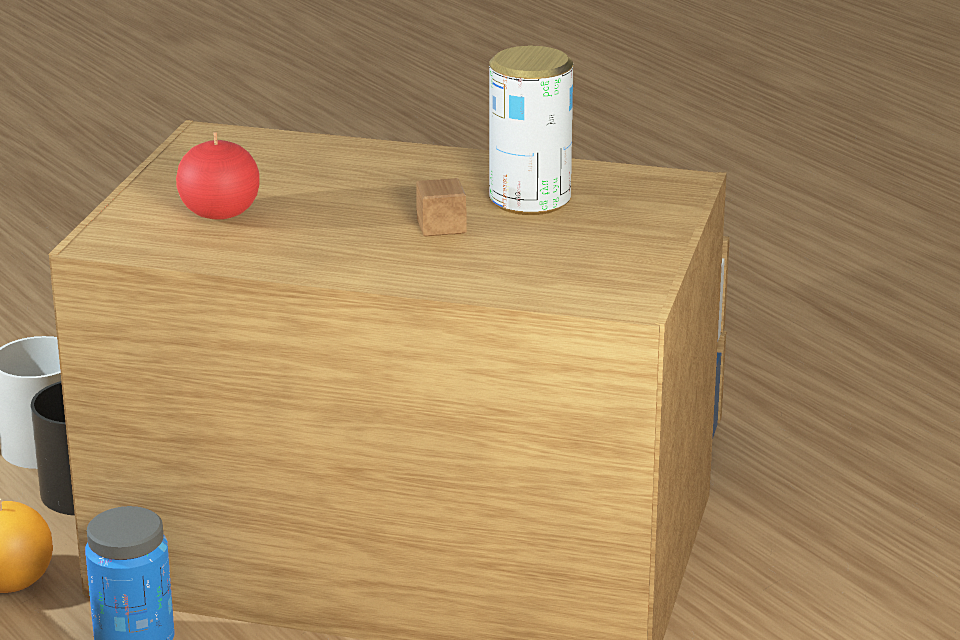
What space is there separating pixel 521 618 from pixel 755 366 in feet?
1.830

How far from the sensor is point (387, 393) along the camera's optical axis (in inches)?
65.35

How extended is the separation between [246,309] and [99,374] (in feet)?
0.478

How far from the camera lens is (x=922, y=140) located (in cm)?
271.7

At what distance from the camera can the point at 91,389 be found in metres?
1.729

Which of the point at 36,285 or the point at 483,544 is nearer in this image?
the point at 483,544

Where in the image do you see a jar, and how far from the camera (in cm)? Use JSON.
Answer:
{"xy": [129, 576], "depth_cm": 170.2}

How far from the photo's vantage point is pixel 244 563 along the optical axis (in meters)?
1.766

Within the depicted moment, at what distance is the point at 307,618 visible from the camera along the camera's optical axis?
177.5 cm

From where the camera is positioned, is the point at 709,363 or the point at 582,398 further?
the point at 709,363

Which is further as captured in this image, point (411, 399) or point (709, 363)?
point (709, 363)

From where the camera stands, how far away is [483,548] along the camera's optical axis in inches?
66.94

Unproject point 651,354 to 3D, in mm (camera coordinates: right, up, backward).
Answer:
(124, -25, -1588)

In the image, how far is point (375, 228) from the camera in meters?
1.729

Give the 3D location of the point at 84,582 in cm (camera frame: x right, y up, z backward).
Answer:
(-32.8, -21.8, -181.8)

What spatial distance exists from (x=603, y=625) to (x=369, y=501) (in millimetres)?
206

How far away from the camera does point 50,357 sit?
204.8cm

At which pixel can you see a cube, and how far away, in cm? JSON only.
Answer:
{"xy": [441, 207], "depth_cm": 170.5}

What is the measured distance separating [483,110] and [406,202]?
3.451ft
